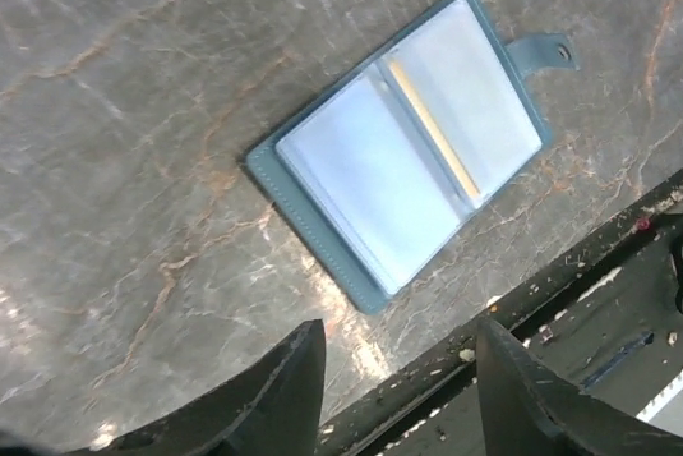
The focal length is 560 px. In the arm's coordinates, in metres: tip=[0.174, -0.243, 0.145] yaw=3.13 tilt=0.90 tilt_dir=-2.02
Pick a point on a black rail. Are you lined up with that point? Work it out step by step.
Black rail: at (649, 262)
Going straight down, the gripper lands at: (271, 279)
Offset right in the image ≈ 0.275 m
Offset up in the image ≈ -0.004 m
Image right, in the arm's axes = (cos(yaw), sin(yaw)) = (cos(3.13), sin(3.13)) = (-1.000, 0.012)
Image up, in the arm's axes = (-sin(yaw), cos(yaw)) = (-0.012, -1.000)
Move = offset right · image right + offset up · image up = 0.275 · (-1.000, 0.012) + (-0.004) · (-0.012, -1.000) = (-0.275, 0.007) m
Target = tip + move = (0.174, -0.243) + (-0.275, 0.007) = (-0.101, -0.236) m
Length of the move = √((-0.275)² + 0.007²) = 0.275 m
Lined up (within 0.02 m)? 0.275 ≥ 0.02, so no
